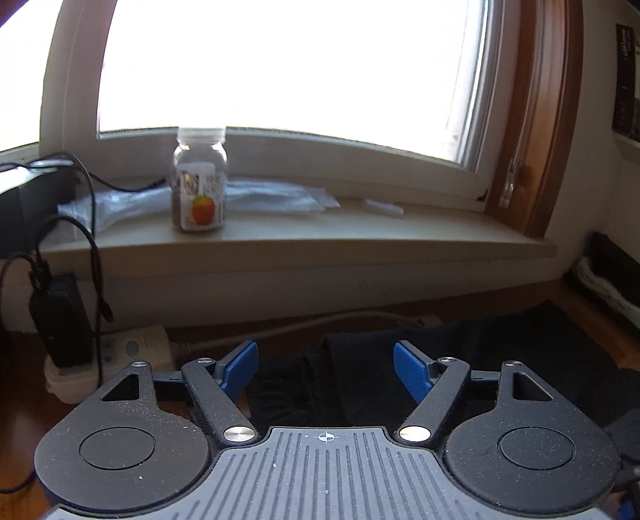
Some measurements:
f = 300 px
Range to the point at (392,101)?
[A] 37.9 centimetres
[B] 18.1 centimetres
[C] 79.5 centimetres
A
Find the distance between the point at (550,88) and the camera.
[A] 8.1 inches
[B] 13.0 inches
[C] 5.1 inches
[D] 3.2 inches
B
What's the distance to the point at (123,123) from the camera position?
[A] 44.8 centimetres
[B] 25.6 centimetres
B
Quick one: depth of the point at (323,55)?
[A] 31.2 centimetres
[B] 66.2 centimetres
A
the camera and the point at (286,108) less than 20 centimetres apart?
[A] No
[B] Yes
A
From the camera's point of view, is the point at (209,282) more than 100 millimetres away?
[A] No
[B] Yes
B
